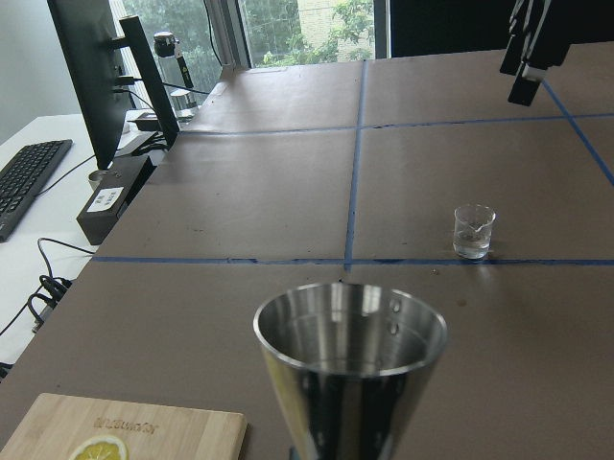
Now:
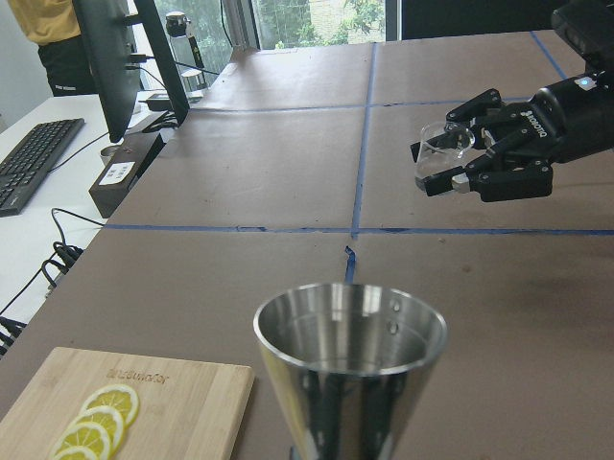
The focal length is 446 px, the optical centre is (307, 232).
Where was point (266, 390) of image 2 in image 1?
[258, 438]
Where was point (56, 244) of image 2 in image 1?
[42, 278]
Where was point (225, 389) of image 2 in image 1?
[217, 439]
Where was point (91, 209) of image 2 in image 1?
[79, 236]
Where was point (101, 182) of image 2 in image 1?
[89, 209]
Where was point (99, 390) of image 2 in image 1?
[86, 442]
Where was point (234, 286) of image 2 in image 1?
[225, 323]
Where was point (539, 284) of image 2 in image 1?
[535, 318]
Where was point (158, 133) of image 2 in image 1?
[147, 156]
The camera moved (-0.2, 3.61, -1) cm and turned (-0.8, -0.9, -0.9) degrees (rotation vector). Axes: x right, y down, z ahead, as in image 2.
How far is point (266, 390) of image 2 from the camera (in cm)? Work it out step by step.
Match in image 1: (258, 438)
Lens distortion: small
Corrected for the turn = (258, 438) rotated by (0.8, 0.9, 0.9) degrees = (262, 429)
Parallax in y = 429 - 390 = 39 px
Pixels from centre = 429 - 232 = 197 px
Depth = (focal length * move down - pixels from centre * move ahead) / parallax = (446 * 3.61 - 197 * (-1)) / 39 = (1610.06 - (-197)) / 39 = 1807.06 / 39 = 46.3 cm
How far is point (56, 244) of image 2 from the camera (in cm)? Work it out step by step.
Match in image 1: (42, 278)
Lens distortion: small
Corrected for the turn = (42, 278) rotated by (0.8, 0.9, 0.9) degrees = (51, 267)
Parallax in y = 267 - 244 = 23 px
Pixels from centre = 267 - 232 = 35 px
Depth = (focal length * move down - pixels from centre * move ahead) / parallax = (446 * 3.61 - 35 * (-1)) / 23 = (1610.06 - (-35)) / 23 = 1645.06 / 23 = 71.5 cm
